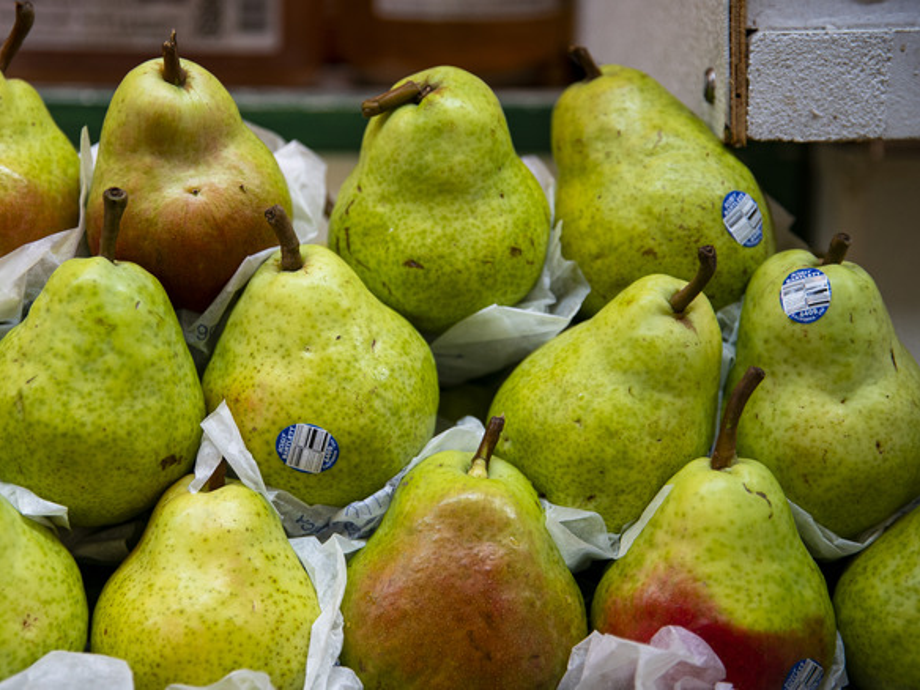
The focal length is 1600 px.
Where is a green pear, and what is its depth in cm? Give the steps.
Position in the image: (92, 389)
Opposite edges: (79, 525), (117, 188)
Span in the image = sqrt((117 - 79)^2 + (525 - 188)^2) = 339 px
Actual span ≈ 10.4 cm
Depth = focal length * actual span / span in the image = 1600 * 10.4 / 339 = 49.1 cm
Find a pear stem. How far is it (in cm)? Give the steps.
Position in the image: (733, 418)
Opposite edges: (715, 468), (753, 367)
Span in the image = sqrt((753 - 715)^2 + (468 - 367)^2) = 108 px
Actual span ≈ 3.3 cm
Depth = focal length * actual span / span in the image = 1600 * 3.3 / 108 = 48.9 cm
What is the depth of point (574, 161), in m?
0.598
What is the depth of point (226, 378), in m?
0.518
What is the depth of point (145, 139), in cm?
52.8
